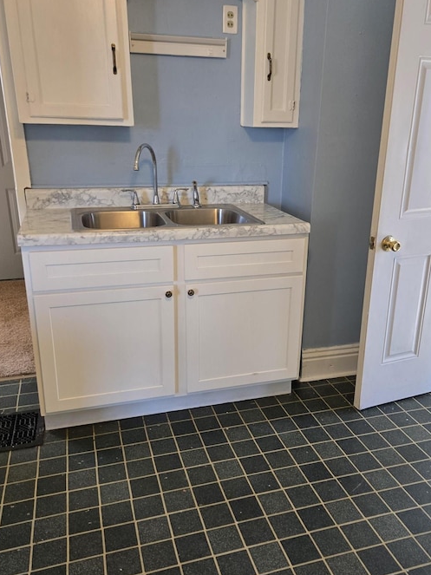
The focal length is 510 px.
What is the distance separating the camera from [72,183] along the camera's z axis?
265 cm

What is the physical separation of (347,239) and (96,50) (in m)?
1.49

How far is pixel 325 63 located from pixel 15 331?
7.84ft

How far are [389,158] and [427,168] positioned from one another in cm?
22

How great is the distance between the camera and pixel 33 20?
2.27m

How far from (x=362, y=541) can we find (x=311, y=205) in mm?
1534

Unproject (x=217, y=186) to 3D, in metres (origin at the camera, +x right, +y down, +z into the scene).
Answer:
(0.01, -0.56, 2.84)

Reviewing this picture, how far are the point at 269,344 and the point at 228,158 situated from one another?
1058mm

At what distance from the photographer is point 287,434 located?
7.64ft

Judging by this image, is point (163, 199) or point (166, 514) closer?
point (166, 514)

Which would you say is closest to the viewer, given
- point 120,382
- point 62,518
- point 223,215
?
point 62,518

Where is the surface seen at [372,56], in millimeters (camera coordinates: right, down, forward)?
(740, -1084, 2417)

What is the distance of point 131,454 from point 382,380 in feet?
4.12

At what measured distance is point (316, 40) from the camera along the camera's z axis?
2421 millimetres

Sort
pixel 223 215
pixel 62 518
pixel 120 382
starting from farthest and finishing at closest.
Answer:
pixel 223 215 → pixel 120 382 → pixel 62 518

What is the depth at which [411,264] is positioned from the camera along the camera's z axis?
2.36 meters

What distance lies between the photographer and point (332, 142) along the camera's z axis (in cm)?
249

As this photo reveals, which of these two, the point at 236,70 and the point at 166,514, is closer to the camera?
the point at 166,514

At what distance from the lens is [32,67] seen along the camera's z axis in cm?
232

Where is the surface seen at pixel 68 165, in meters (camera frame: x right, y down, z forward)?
(-0.73, -0.61, 2.62)

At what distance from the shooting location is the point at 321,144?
2.49m

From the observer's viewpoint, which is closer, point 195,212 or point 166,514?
point 166,514

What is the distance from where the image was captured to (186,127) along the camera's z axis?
107 inches
